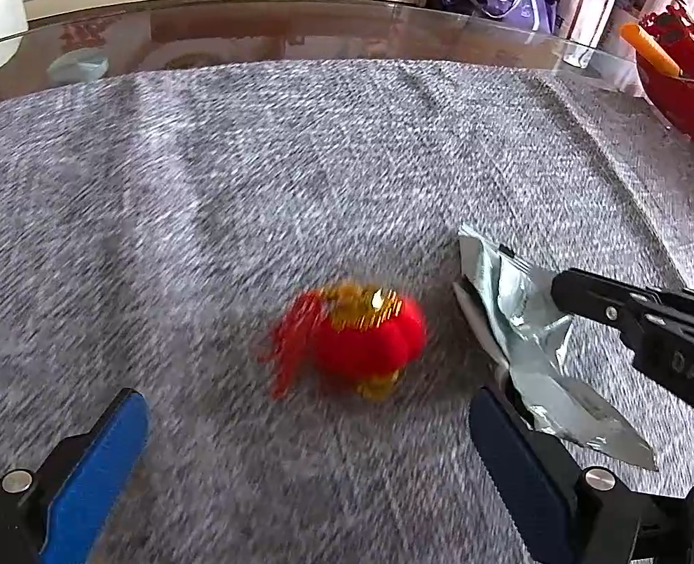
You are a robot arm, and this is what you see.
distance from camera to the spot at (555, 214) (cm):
23
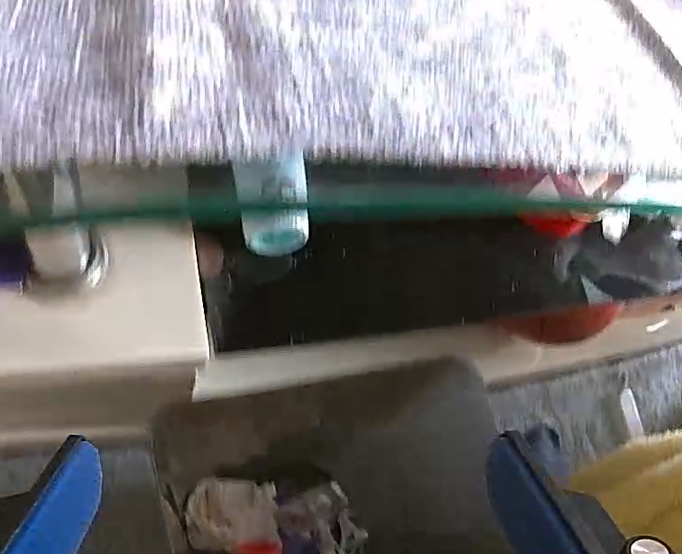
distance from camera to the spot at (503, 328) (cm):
54
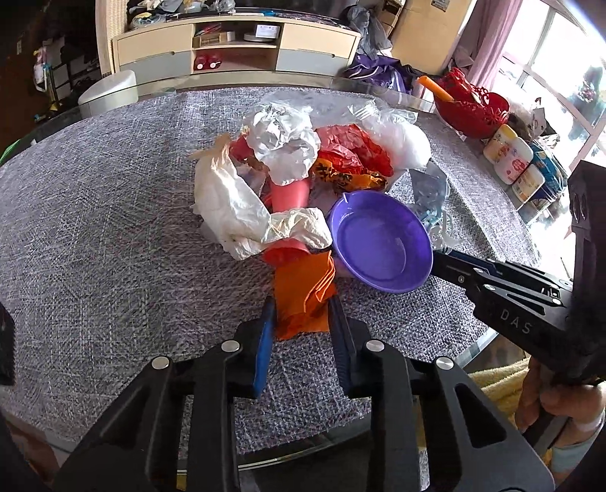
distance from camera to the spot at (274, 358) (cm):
12
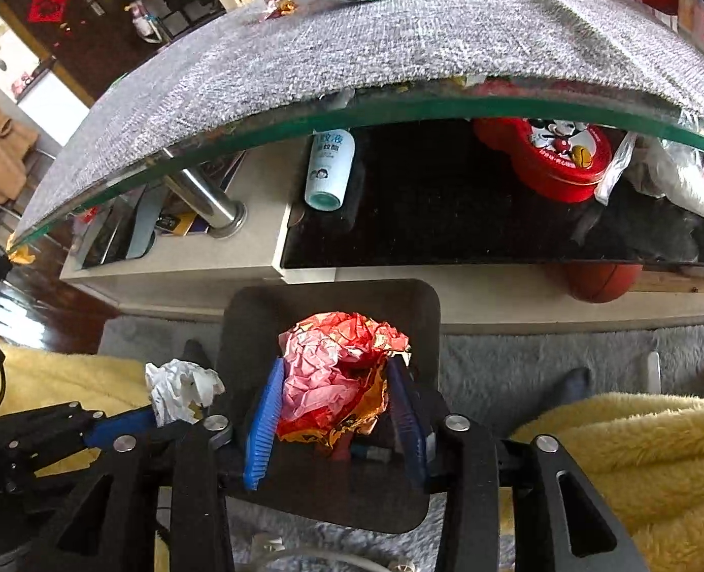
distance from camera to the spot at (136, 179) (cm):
16
